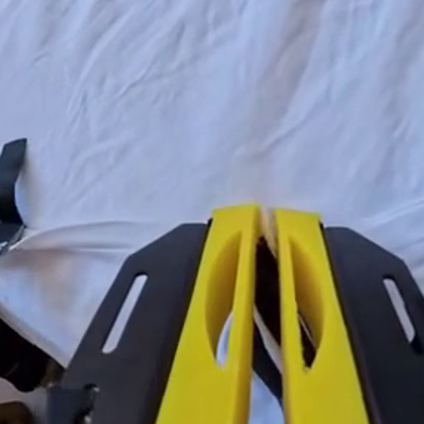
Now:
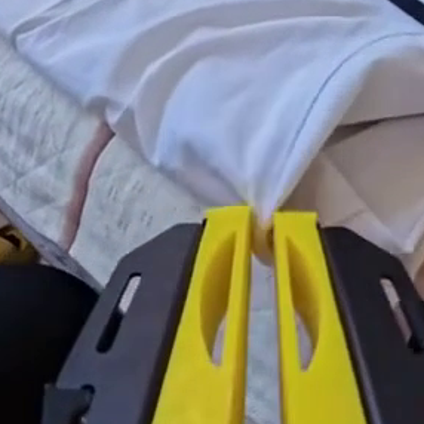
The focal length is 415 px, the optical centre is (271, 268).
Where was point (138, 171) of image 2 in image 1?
hidden
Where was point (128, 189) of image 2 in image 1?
hidden
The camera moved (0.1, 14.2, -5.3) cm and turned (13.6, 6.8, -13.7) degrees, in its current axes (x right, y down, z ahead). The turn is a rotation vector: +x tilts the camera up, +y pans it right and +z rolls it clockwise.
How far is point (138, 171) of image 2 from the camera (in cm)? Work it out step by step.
In image 1: hidden, so can't triangulate
Estimated depth ≈ 22.5 cm
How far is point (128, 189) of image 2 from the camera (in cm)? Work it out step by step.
In image 1: hidden, so can't triangulate
Estimated depth ≈ 22.7 cm
